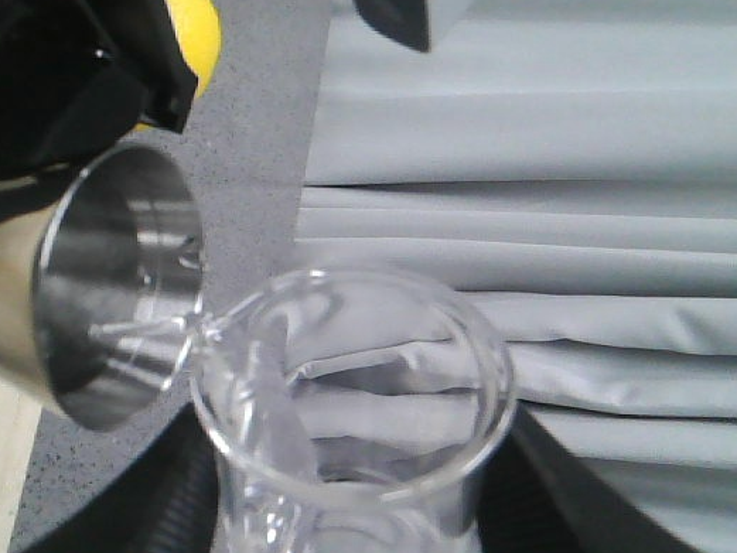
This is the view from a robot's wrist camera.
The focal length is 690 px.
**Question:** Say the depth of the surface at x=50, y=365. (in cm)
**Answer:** about 9.4 cm

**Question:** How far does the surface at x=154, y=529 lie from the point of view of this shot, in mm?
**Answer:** about 78 mm

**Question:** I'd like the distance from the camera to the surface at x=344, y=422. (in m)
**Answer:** about 0.139 m

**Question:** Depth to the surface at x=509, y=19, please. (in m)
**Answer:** about 0.710 m

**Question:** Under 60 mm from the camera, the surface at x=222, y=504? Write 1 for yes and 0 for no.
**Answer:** 0

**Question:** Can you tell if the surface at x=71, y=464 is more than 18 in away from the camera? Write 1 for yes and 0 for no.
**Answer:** 0

